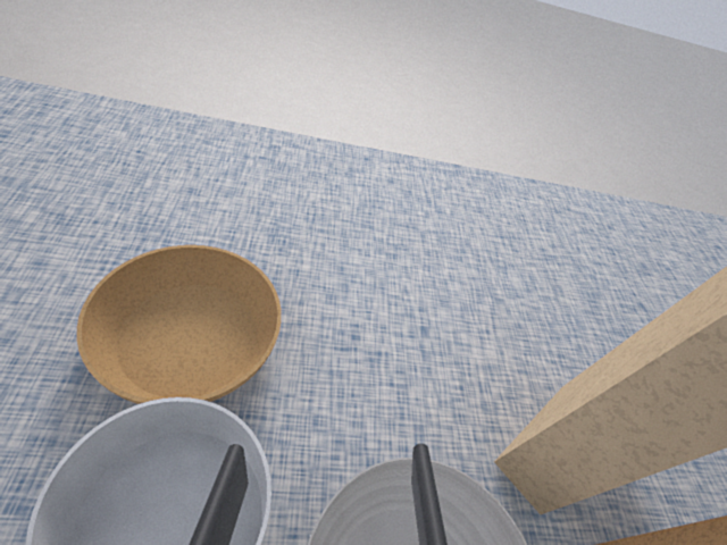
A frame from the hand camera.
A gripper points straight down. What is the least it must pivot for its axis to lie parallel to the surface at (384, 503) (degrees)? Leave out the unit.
52
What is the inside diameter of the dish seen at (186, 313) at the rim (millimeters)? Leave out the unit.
116
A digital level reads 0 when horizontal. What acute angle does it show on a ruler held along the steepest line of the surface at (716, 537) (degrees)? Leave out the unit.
90
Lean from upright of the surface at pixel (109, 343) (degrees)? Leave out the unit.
37
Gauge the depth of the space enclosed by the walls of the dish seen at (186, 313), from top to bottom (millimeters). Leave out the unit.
28
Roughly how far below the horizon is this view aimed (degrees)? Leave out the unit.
48
